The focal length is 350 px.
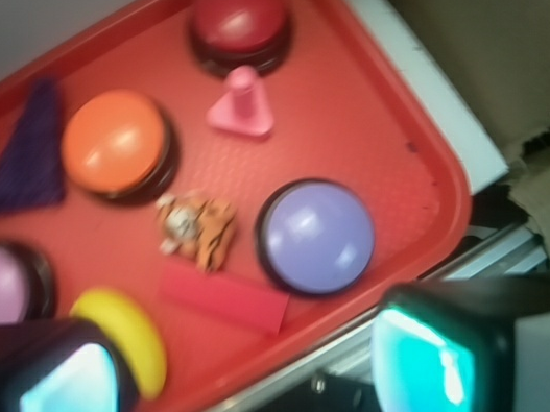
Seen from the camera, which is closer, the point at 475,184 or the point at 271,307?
the point at 271,307

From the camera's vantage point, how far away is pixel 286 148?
0.273 metres

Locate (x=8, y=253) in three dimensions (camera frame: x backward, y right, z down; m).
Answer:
(-0.224, -0.191, 0.034)

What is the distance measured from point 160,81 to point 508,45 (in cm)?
26.5

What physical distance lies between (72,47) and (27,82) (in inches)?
1.87

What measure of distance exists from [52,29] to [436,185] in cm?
33.0

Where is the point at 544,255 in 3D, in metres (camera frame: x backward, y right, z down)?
(-0.265, 0.209, 0.038)

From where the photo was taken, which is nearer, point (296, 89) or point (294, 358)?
point (294, 358)

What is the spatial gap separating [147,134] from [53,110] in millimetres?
94

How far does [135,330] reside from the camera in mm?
226

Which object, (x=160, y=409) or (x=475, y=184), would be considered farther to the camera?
(x=475, y=184)

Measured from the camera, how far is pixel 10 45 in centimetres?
24.4

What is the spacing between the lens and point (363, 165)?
0.275 m

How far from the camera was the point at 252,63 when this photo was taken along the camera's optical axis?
0.265 m

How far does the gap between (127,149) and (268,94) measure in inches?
4.72

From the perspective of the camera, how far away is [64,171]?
25.7cm

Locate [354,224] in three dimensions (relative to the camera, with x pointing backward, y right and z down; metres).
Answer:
(-0.234, 0.053, 0.013)

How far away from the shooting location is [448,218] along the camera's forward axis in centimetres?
26.3

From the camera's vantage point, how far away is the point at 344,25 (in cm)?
28.2

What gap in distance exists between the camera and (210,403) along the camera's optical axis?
0.227 meters

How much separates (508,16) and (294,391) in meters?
0.296
